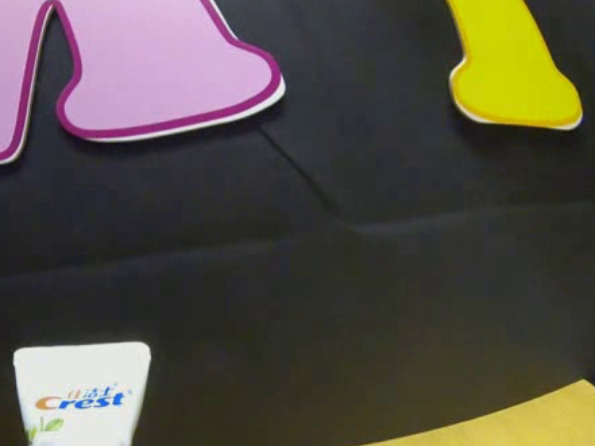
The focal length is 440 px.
- depth difference (the spot at pixel (x=240, y=165) farther than the spot at pixel (x=97, y=430)): 0.17m
- range to the spot at pixel (x=46, y=8): 0.23m
- the spot at pixel (x=281, y=23) distance from lens: 0.28m
- distance from camera to the spot at pixel (x=130, y=93): 0.26m
